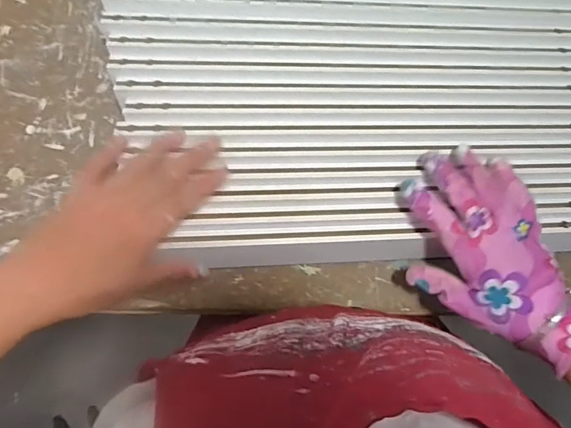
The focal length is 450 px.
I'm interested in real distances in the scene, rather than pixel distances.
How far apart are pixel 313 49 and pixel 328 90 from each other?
4.0 cm

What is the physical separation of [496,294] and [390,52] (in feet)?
0.759

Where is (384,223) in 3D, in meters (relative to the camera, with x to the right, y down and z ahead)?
(0.089, 0.008, 0.392)

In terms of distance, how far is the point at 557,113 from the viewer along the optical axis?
38.4 centimetres

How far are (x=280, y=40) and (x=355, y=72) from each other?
0.240 ft

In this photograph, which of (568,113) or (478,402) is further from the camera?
(568,113)

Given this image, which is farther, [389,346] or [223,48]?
[223,48]

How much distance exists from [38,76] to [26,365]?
1156 millimetres

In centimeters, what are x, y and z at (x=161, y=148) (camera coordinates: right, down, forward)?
(-8.9, -5.0, 35.7)

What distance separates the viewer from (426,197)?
351 millimetres

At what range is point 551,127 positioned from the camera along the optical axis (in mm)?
385

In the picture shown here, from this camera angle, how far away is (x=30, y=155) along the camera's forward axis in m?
0.429

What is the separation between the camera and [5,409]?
4.363ft

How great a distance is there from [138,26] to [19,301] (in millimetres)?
225

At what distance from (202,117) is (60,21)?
0.157m

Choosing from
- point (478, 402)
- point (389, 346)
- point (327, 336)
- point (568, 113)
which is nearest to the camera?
point (478, 402)

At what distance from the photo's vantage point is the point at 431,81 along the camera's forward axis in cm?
39.2

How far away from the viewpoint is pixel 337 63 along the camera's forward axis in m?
0.403

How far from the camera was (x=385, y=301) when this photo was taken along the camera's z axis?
42.4 centimetres

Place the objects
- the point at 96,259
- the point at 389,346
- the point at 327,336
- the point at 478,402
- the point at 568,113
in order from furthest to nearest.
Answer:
the point at 568,113 → the point at 96,259 → the point at 327,336 → the point at 389,346 → the point at 478,402

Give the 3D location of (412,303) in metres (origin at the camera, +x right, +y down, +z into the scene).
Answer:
(0.122, 0.084, 0.419)

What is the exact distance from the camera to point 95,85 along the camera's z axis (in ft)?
1.400
